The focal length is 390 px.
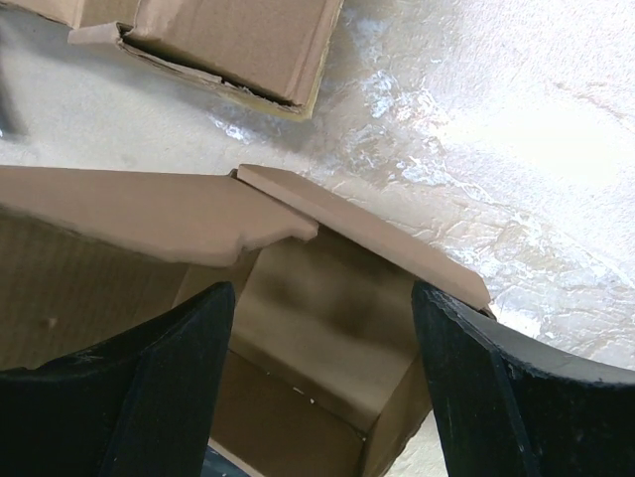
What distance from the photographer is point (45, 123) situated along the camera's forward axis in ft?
0.748

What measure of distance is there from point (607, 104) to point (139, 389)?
0.684 feet

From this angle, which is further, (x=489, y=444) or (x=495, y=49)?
(x=495, y=49)

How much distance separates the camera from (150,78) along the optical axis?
0.692 ft

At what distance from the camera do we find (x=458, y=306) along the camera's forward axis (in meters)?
0.115

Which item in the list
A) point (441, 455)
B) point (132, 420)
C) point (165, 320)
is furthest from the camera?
point (441, 455)

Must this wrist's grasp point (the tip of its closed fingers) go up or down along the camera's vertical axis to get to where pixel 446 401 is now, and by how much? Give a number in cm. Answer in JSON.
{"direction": "down", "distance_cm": 2.6}

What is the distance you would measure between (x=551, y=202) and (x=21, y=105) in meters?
0.297

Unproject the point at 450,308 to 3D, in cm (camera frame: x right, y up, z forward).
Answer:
(3.6, -1.8, 11.2)

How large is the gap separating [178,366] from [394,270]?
12.7cm

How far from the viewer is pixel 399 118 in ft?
0.621

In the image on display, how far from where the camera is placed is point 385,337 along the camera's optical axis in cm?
20.5

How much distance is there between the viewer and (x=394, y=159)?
0.633 feet

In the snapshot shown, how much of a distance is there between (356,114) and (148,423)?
16.1 centimetres

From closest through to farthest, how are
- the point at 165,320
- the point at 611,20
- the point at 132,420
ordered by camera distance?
the point at 132,420
the point at 165,320
the point at 611,20

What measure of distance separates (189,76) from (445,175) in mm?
126

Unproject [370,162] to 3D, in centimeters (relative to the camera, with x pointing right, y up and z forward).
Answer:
(2.3, 4.1, 19.5)

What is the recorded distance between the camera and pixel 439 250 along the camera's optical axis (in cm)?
19.2

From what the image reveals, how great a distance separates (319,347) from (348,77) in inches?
5.55

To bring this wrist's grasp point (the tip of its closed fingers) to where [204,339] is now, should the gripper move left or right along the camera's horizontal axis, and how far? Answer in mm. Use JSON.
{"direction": "left", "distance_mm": 34}

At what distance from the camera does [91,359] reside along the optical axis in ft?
0.248

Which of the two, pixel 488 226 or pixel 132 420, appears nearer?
pixel 132 420

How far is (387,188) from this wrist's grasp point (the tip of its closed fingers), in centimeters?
7.3

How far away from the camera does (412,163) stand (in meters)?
0.192

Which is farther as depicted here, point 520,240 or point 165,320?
point 520,240

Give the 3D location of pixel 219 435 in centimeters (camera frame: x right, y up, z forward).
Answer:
(-4.8, -8.6, 17.5)

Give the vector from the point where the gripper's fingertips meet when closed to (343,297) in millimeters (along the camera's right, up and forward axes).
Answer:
(11, -10, 57)
